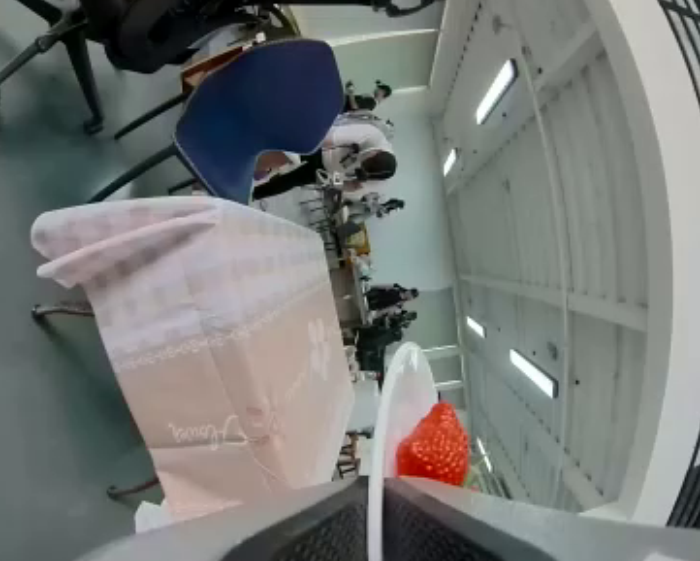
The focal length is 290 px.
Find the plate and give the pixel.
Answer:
(394, 396)

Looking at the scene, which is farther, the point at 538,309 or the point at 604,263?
the point at 538,309

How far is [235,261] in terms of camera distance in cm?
45.0

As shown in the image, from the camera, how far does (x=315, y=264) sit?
0.910 metres

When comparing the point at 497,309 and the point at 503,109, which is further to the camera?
the point at 497,309

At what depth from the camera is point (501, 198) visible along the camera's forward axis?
12.697ft

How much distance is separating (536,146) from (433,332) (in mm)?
4123

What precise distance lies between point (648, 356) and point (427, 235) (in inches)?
183.25

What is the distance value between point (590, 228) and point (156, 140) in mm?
3133

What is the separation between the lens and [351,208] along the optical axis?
5.971m

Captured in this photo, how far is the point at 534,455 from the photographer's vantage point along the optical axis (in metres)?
3.374

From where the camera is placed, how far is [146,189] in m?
1.237

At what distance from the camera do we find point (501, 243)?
13.498 ft

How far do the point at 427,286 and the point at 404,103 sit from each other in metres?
3.594

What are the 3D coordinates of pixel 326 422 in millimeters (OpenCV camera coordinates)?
(-66, 362, 696)

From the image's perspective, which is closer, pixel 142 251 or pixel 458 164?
pixel 142 251

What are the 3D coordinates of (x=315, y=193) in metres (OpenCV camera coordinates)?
(-0.600, -1.500, 5.051)

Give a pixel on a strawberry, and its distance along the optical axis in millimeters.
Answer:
(435, 445), 112 millimeters

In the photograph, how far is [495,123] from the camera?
3438 mm
